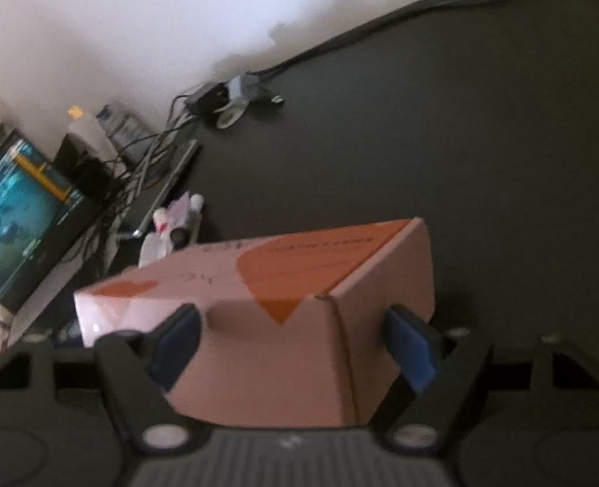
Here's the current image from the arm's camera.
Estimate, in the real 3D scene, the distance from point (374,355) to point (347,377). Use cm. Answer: The straight-line distance between point (374,355) and point (347,377) is 1.4 cm.
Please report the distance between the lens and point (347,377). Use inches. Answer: The z-distance from the camera to point (347,377) is 5.1 in.
